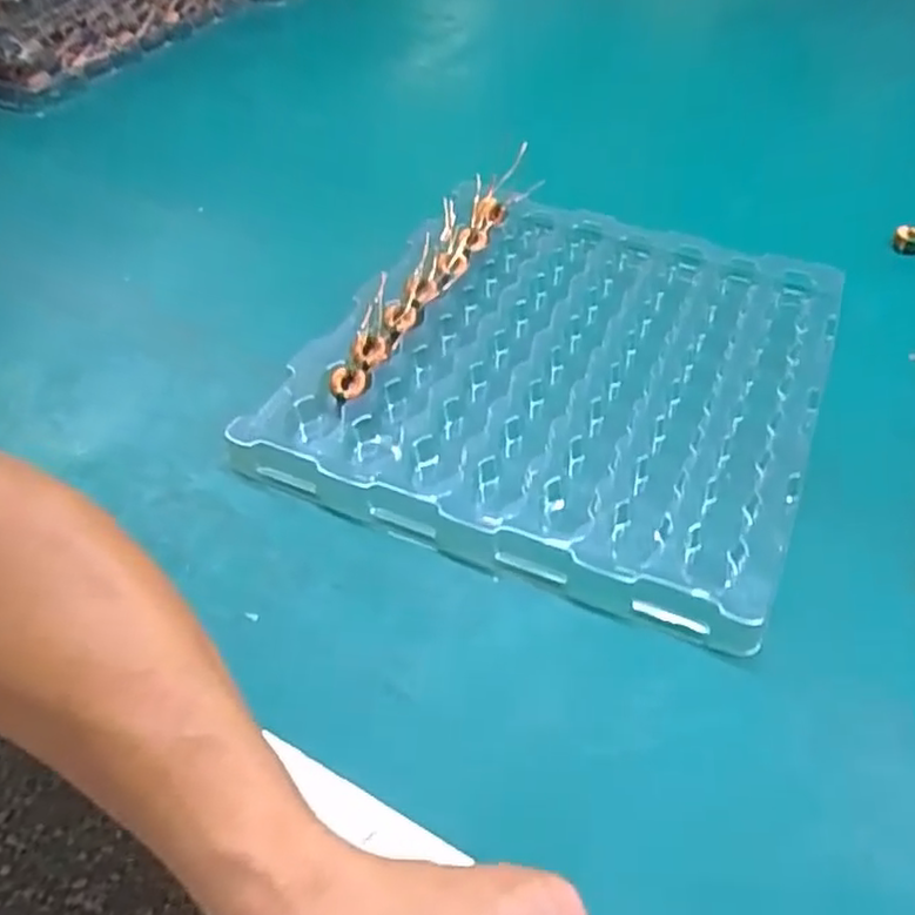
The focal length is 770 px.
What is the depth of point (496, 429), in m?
0.46
